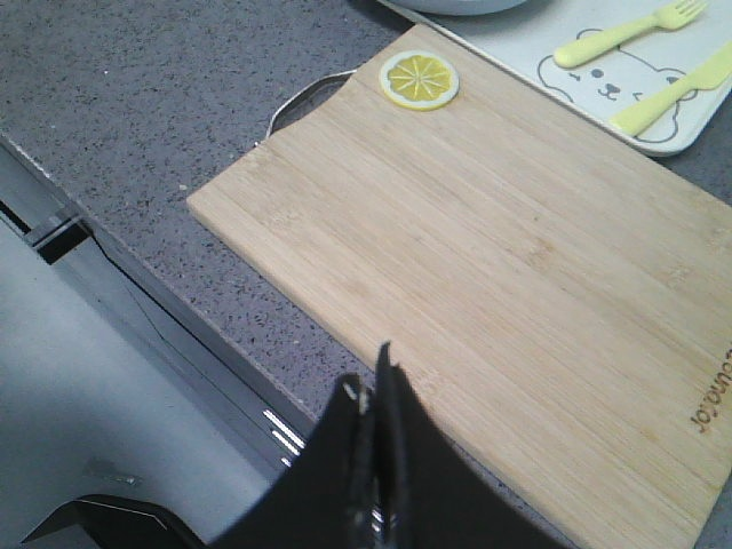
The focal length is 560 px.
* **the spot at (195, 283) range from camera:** 0.343 m.
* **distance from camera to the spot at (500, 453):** 0.287 m.
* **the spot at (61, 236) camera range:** 0.444 m.
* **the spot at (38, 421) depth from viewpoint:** 1.085 m.
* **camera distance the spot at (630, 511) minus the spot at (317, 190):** -0.087 m.
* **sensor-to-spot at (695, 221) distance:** 0.366 m.
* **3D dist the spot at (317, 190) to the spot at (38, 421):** 0.997 m.
